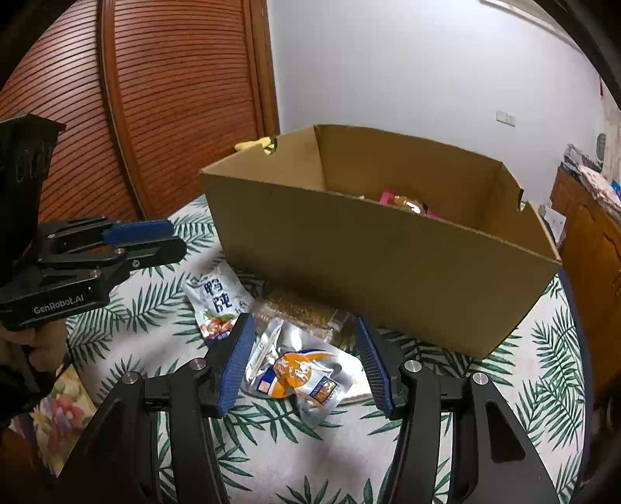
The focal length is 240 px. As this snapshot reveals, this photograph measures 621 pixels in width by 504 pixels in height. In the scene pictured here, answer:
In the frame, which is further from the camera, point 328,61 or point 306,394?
point 328,61

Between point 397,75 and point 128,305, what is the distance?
200.4 cm

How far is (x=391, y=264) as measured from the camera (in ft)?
0.508

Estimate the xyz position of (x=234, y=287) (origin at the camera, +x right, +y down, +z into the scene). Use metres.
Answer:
(-0.071, 0.031, 0.237)

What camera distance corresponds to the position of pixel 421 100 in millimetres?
1348

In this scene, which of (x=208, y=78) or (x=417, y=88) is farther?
(x=417, y=88)

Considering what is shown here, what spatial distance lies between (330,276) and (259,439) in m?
0.145

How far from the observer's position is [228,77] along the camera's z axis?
2.549 feet

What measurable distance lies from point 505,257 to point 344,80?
2.012m

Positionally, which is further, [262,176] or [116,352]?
[262,176]

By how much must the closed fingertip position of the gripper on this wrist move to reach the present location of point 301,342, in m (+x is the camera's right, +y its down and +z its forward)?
(-0.003, 0.029, 0.048)

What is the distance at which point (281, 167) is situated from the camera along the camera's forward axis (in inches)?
12.12

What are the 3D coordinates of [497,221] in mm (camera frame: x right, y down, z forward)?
(235, -44, 217)

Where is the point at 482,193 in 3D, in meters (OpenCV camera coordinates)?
(0.258, -0.093, 0.266)

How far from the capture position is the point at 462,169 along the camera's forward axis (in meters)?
0.268

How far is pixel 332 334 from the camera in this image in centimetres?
18.7

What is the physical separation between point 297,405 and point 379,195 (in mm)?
326

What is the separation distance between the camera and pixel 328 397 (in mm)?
147

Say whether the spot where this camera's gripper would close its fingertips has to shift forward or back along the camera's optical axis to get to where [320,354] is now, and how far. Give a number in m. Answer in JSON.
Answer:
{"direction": "forward", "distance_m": 0.037}

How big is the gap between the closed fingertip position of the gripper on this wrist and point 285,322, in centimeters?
6.7

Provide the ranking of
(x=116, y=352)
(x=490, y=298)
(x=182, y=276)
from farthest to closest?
(x=182, y=276)
(x=116, y=352)
(x=490, y=298)

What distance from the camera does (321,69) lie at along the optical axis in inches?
59.88

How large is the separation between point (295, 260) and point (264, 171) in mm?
141

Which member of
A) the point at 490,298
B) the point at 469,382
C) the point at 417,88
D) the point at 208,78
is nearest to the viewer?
the point at 469,382

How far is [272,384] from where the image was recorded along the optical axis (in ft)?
0.535

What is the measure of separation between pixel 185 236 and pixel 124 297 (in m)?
0.139

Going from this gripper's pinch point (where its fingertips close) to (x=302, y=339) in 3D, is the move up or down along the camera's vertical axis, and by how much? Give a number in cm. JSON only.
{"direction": "down", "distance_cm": 2.8}
